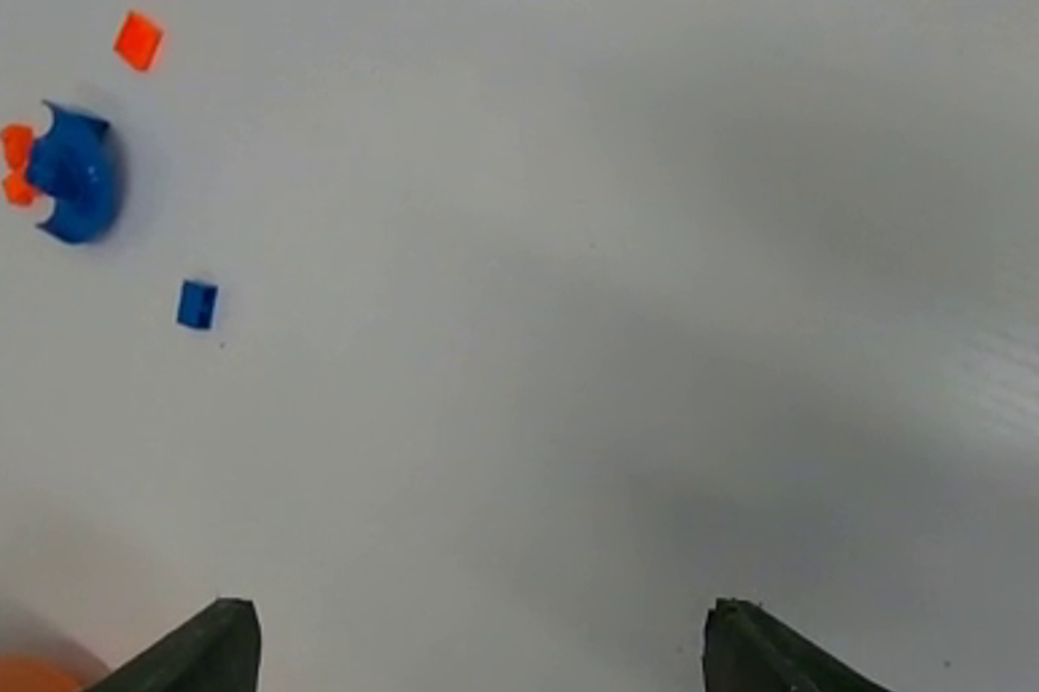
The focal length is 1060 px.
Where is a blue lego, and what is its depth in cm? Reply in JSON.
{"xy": [68, 168], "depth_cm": 38.4}
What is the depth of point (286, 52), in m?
0.346
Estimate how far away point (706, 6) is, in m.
0.274
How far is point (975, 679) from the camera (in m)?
0.252
